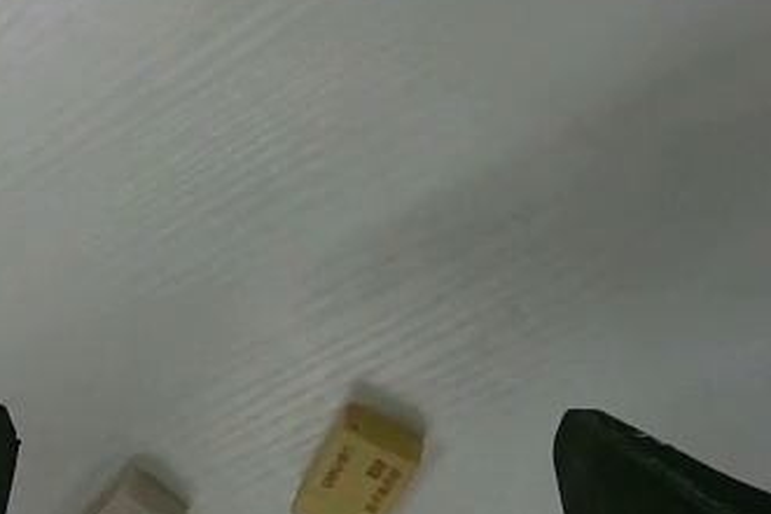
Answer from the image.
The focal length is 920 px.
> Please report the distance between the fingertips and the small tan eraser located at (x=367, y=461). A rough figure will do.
8 centimeters from the fingertips.
